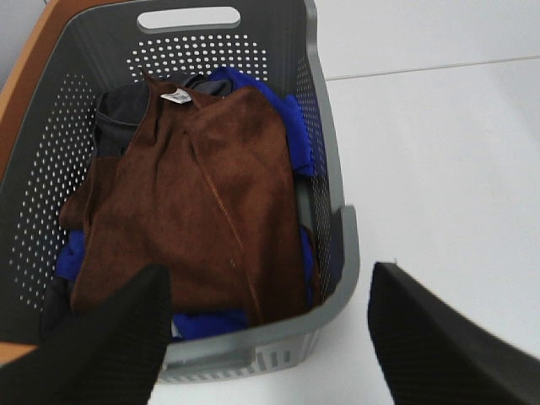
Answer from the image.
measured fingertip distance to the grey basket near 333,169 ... 20.8 centimetres
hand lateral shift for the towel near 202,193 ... 5.6 centimetres to the left
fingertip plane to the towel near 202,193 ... 24.7 centimetres
